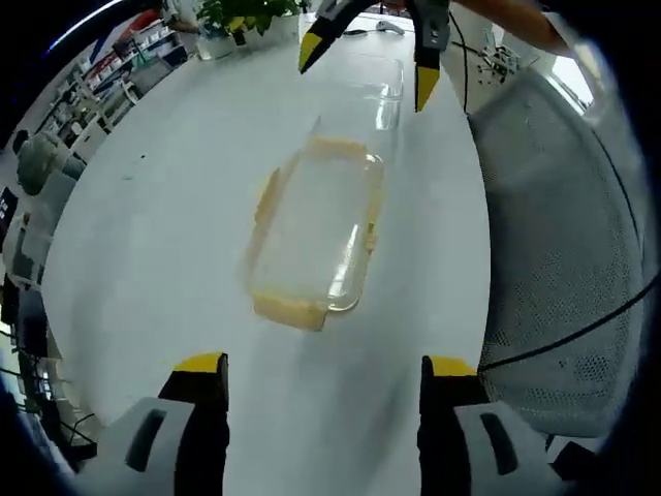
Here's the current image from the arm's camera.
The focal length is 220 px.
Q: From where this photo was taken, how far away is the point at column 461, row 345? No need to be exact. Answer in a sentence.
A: The camera is 16cm from the point at column 461, row 345.
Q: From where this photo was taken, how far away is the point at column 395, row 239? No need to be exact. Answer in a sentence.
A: The camera is 20cm from the point at column 395, row 239.
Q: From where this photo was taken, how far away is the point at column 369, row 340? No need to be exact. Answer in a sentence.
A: The camera is 17cm from the point at column 369, row 340.
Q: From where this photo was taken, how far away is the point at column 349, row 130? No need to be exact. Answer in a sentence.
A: The camera is 25cm from the point at column 349, row 130.
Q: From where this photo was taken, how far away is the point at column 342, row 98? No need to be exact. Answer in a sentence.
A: The camera is 28cm from the point at column 342, row 98.
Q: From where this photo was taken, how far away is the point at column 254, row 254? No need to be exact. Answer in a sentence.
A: The camera is 20cm from the point at column 254, row 254.
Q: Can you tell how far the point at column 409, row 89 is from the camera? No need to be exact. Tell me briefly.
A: Somewhere near 29cm.
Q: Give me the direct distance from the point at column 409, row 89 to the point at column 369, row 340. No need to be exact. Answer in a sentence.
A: It's about 40cm.
